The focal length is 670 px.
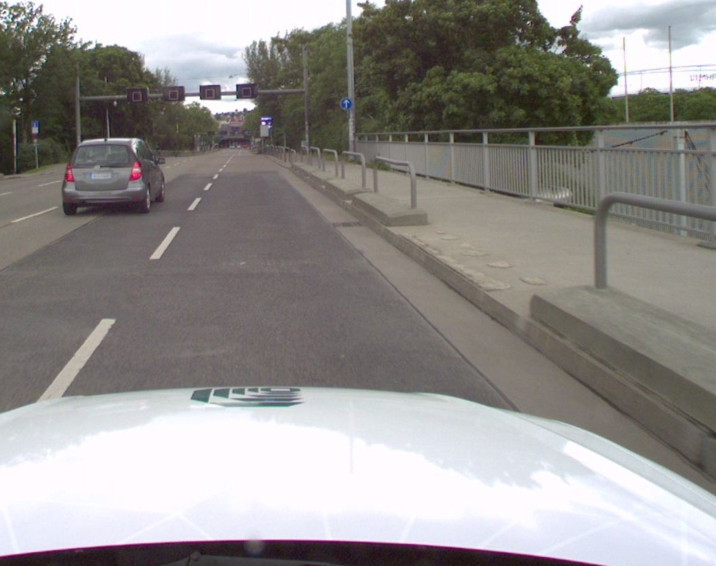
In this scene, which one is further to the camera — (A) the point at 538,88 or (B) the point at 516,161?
(A) the point at 538,88

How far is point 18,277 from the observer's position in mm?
7004

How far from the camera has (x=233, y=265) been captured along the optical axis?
309 inches

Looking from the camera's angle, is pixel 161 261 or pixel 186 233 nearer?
pixel 161 261

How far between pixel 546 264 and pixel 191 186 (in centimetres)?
1615

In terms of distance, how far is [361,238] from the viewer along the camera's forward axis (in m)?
9.94

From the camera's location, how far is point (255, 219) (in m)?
12.2

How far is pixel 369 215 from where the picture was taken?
37.5ft

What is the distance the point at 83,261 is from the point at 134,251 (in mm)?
904

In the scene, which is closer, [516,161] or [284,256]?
[284,256]

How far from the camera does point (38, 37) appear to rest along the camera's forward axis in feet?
157

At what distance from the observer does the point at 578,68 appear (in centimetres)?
2330

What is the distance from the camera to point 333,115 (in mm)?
45740

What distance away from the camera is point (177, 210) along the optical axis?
13957 millimetres

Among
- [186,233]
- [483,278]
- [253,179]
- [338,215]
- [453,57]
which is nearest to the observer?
[483,278]

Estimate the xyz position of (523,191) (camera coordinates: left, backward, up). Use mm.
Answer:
(-2945, -12802, 1685)

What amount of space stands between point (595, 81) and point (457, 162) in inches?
390

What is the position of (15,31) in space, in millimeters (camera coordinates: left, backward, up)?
(29403, -51170, 20826)

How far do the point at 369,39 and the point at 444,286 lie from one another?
24890 mm

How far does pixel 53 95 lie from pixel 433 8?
40735mm

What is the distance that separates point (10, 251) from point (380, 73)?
854 inches

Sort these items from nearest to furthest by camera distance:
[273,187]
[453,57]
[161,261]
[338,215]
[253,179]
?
1. [161,261]
2. [338,215]
3. [273,187]
4. [253,179]
5. [453,57]

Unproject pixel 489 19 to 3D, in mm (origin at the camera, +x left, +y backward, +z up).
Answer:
(-4728, -23809, 9259)
